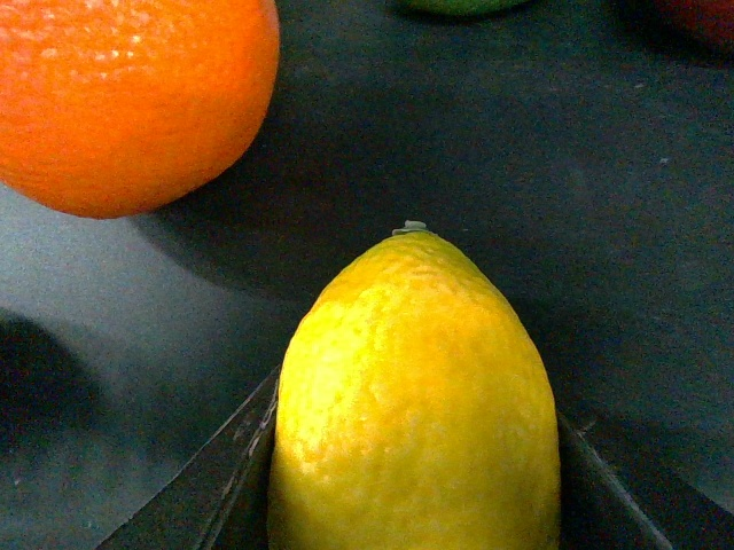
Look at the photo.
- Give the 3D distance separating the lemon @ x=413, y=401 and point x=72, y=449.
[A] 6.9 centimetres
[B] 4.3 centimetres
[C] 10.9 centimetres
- C
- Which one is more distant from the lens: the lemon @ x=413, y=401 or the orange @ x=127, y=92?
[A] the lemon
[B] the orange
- B
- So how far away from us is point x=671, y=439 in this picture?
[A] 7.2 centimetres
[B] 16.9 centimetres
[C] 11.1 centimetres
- C
